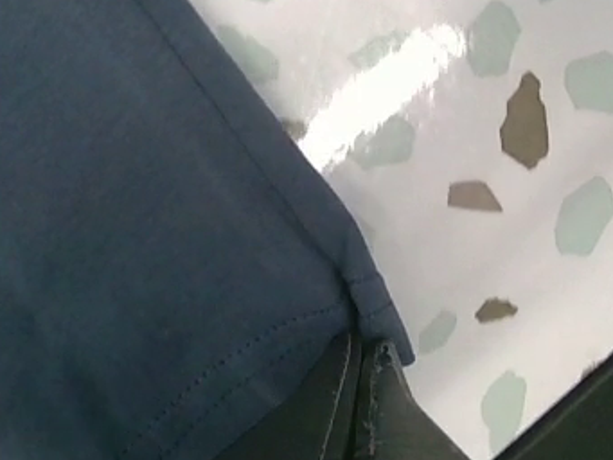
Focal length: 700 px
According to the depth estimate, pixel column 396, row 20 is 140 millimetres from the camera.
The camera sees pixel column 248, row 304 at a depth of 147 millimetres.
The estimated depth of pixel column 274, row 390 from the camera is 151 millimetres.
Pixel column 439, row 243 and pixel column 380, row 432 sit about 68 millimetres from each other.
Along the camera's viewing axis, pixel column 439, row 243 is 154 millimetres out.
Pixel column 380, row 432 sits 93 millimetres from the camera.
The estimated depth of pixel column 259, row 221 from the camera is 144 millimetres.
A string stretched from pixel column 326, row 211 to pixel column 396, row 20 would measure 41 millimetres.
